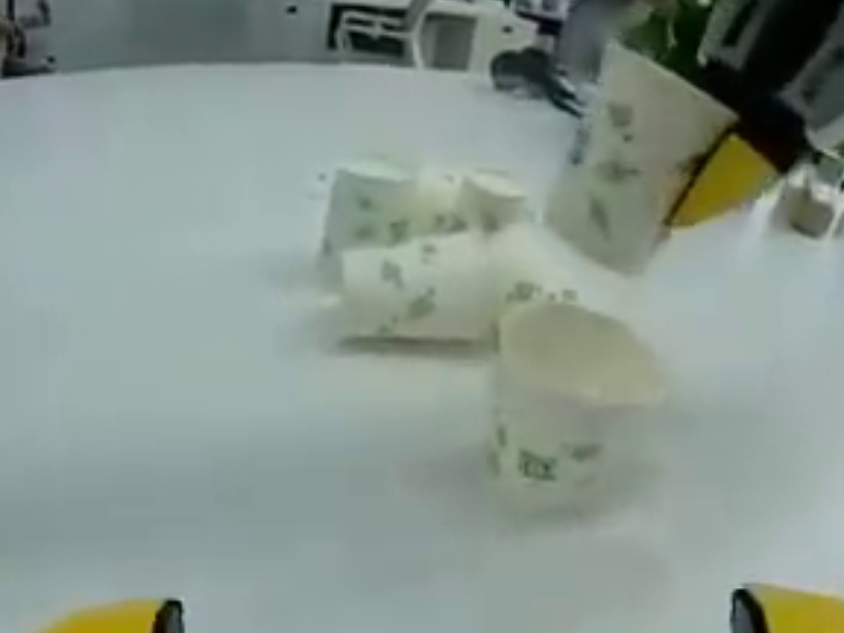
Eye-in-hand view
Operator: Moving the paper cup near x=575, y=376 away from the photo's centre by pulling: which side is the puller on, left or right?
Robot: right
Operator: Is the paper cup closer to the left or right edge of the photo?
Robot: right
